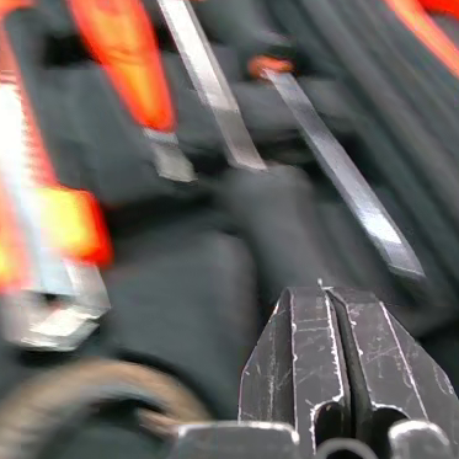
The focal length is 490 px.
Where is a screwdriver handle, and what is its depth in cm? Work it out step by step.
Position in the image: (270, 203)
Opposite edges: (249, 244), (316, 217)
Size in the image = √((316 − 249)² + (244 − 217)²) = 72 px
Actual size ≈ 1.8 cm
Depth = focal length × actual size ÷ size in the image = 490 × 1.8 ÷ 72 = 12.2 cm
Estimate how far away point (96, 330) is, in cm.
10.7
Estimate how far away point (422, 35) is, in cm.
16.8
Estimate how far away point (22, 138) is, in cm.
12.5
